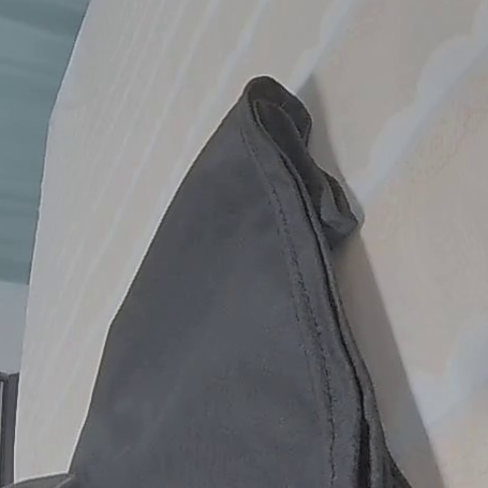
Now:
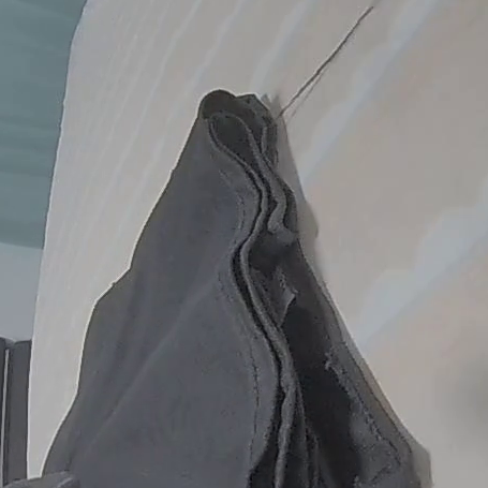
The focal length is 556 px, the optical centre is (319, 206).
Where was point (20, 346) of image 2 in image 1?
[12, 379]
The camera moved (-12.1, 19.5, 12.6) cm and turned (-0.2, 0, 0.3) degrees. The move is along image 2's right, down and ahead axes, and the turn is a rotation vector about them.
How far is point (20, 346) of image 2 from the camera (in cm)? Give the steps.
Same point in image 1: (12, 379)
Lens distortion: too large to triangulate
Estimated depth ≈ 216.6 cm
